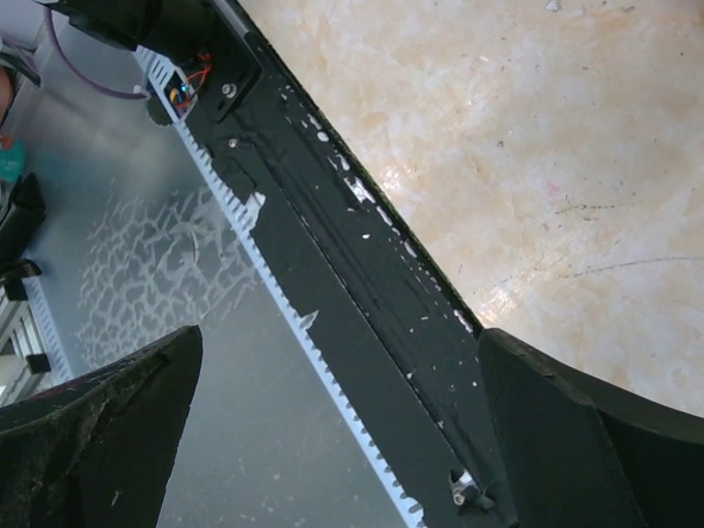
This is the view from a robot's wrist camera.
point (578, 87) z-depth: 28.4 cm
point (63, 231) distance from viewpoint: 62.4 cm
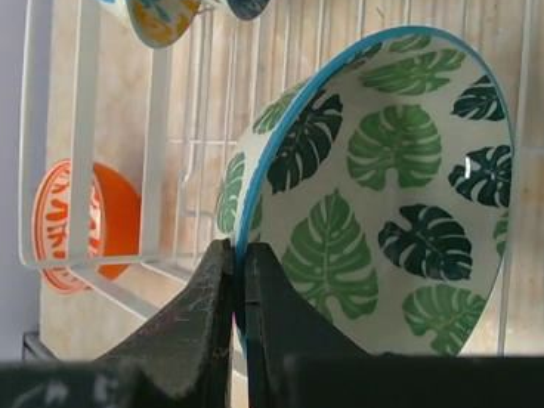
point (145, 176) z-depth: 40.3 cm
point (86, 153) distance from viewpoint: 37.3 cm
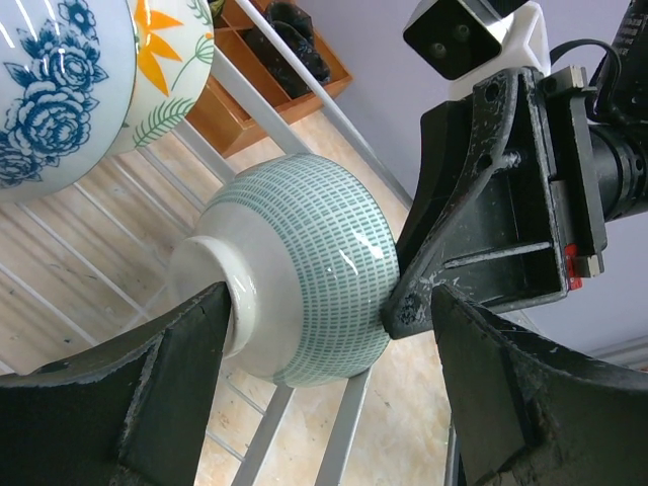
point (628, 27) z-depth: 19.4 cm
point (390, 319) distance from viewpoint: 15.0 cm
